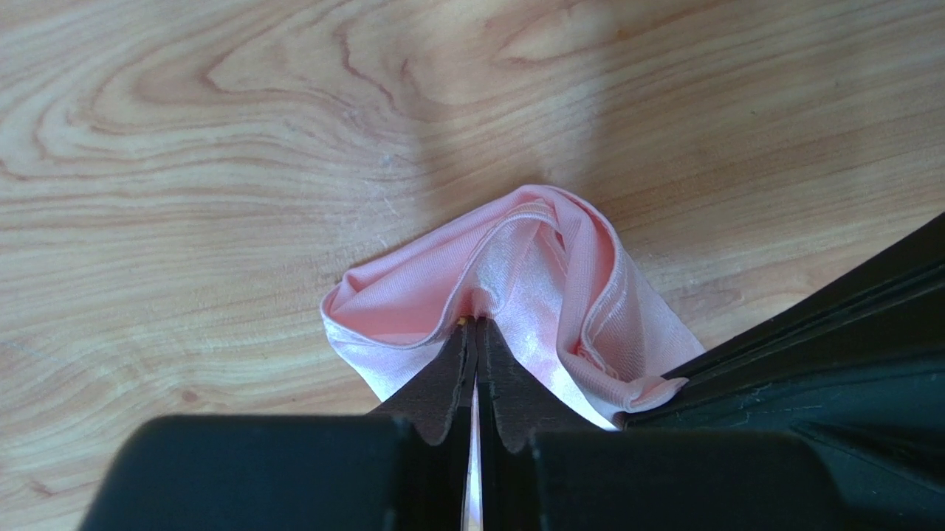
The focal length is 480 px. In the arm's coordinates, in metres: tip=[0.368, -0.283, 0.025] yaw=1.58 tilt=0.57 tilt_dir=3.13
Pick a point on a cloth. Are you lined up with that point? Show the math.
Cloth: at (526, 264)
Going straight down, the gripper lands at: (476, 316)
Gap right in the image ≈ 0.014 m
Gap up in the image ≈ 0.022 m
Image right, in the arm's axes = (cos(yaw), sin(yaw)) = (cos(1.58), sin(1.58)) = (-0.009, 1.000)
Image up, in the arm's axes = (-sin(yaw), cos(yaw)) = (-1.000, -0.009)
Move = gap right × image right + gap up × image up = 0.014 × (-0.009, 1.000) + 0.022 × (-1.000, -0.009) = (-0.022, 0.014) m
New position = tip + move = (0.368, -0.283) + (-0.022, 0.014) = (0.346, -0.269) m
Length of the move = √((-0.022)² + 0.014²) = 0.026 m
Lined up (within 0.02 m)? 0.026 ≥ 0.02, so no
